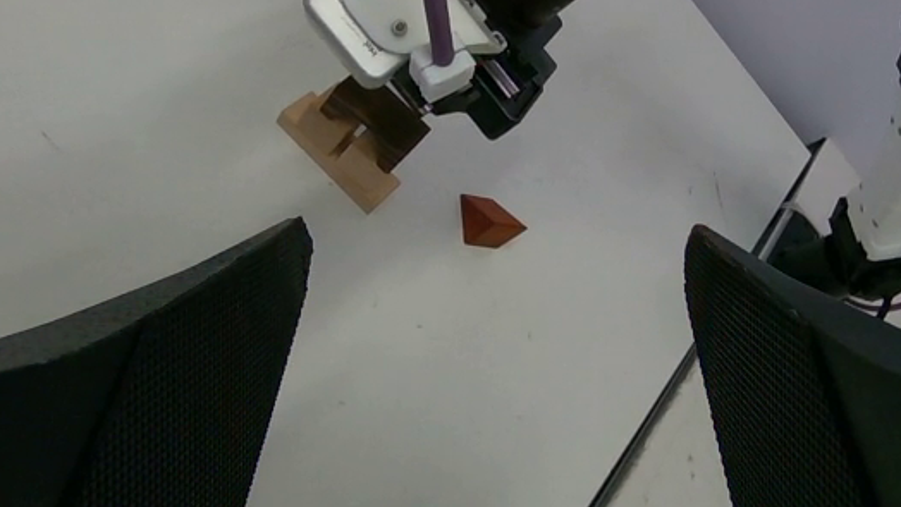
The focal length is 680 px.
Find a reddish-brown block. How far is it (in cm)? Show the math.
Pixel: (492, 227)
Edge pixels: (463, 219), (524, 228)
Span in the image = √((524 - 463)² + (228 - 219)²) = 62 px
Physical span ≈ 4.7 cm
Distance from the camera = focal length · physical span / span in the image = 680 · 4.7 / 62 = 51.5 cm
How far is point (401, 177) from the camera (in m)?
0.495
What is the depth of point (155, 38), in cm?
43.4
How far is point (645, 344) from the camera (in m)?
0.557
